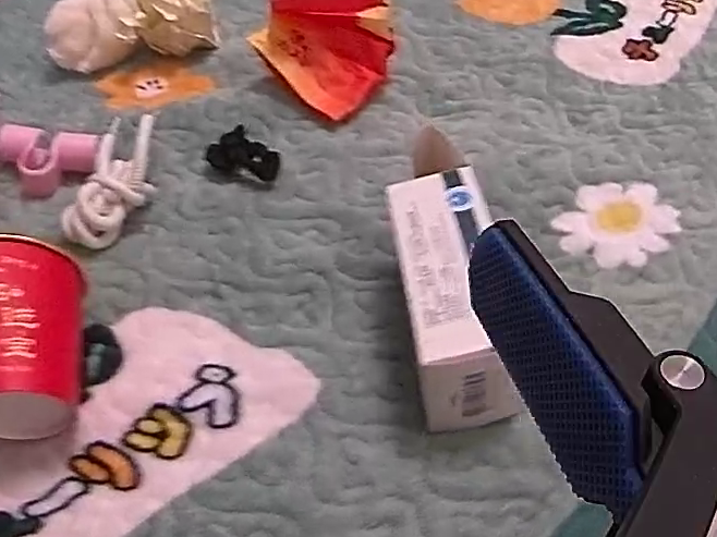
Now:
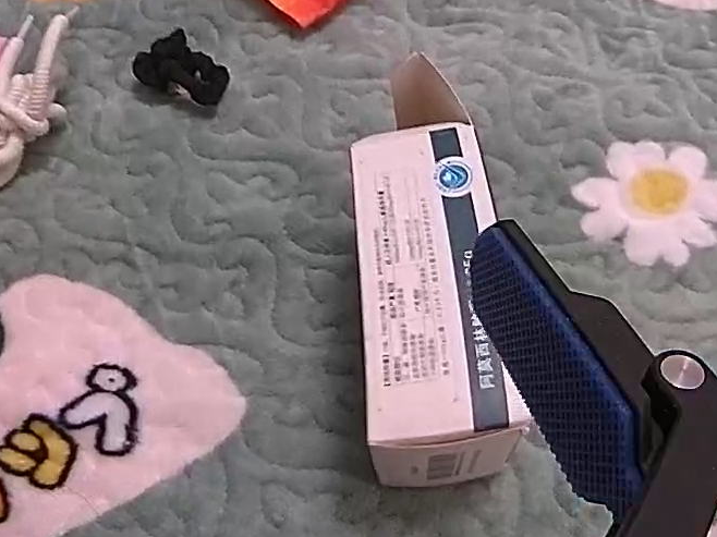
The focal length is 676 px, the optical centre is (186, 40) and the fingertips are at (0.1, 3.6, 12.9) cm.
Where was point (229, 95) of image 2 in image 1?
[282, 173]
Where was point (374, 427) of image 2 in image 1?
[423, 355]
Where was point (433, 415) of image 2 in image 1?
[464, 340]
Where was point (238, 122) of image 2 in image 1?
[291, 192]
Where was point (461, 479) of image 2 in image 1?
[489, 418]
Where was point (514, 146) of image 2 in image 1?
[504, 194]
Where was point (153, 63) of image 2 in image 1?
[222, 151]
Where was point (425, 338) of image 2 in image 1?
[451, 296]
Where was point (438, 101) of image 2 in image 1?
[446, 155]
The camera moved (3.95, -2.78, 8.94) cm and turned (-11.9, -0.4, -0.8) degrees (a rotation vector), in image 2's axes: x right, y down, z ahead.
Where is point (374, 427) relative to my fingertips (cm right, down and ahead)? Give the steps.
Match in image 1: (423, 355)
Lens distortion: noticeable, but triangulation still works here
Without the rotation = (423, 355) rotated by (11.9, 0.4, 0.8) degrees = (408, 201)
Parallax in y = 201 − 427 = -226 px
Pixels from centre = 201 − 40 = 161 px
Depth = (focal length × move down − pixels from centre × move ahead) / parallax = (676 × (-2.78) − 161 × 8.94) / (-226) = (-1879.28 − 1439.34) / (-226) = -3318.62 / (-226) = 14.7 cm
Right of the camera ≈ 4.8 cm
Down from the camera ≈ 9.9 cm
From the fingertips = (right, down, depth) − fingertips = (4.8, 9.9, 14.7) − (0.1, 3.6, 12.9) = (4.7, 6.3, 1.8) cm
If I closed now, would that point be between the fingertips? no
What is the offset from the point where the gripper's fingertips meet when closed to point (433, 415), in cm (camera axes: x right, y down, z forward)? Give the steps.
Match in image 1: (464, 340)
Lens distortion: noticeable, but triangulation still works here
Without the rotation = (464, 340) rotated by (11.9, 0.4, 0.8) degrees = (448, 188)
Parallax in y = 188 − 415 = -227 px
Pixels from centre = 188 − 40 = 148 px
Depth = (focal length × move down − pixels from centre × move ahead) / parallax = (676 × (-2.78) − 148 × 8.94) / (-227) = (-1879.28 − 1323.12) / (-227) = -3202.4 / (-227) = 14.1 cm
Right of the camera ≈ 6.1 cm
Down from the camera ≈ 9.3 cm
From the fingertips = (right, down, depth) − fingertips = (6.1, 9.3, 14.1) − (0.1, 3.6, 12.9) = (6.0, 5.7, 1.2) cm
If I closed now, would that point be between the fingertips? no
